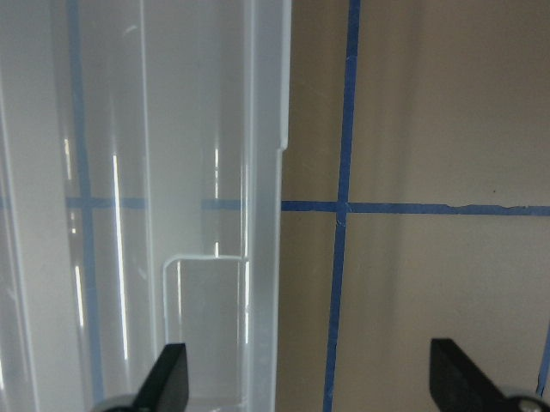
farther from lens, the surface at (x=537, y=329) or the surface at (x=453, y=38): surface at (x=537, y=329)
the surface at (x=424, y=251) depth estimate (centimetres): 40
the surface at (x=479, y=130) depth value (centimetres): 38
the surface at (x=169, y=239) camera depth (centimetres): 38
